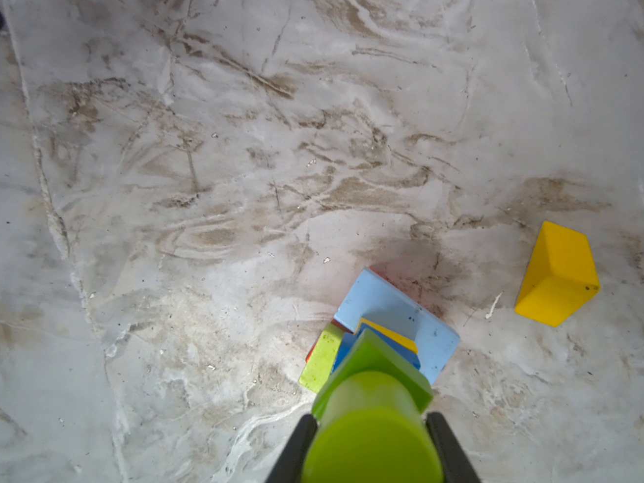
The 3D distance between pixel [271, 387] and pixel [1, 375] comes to 0.181m.
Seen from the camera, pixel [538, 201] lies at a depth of 0.191m.
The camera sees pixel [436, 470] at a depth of 0.065m.
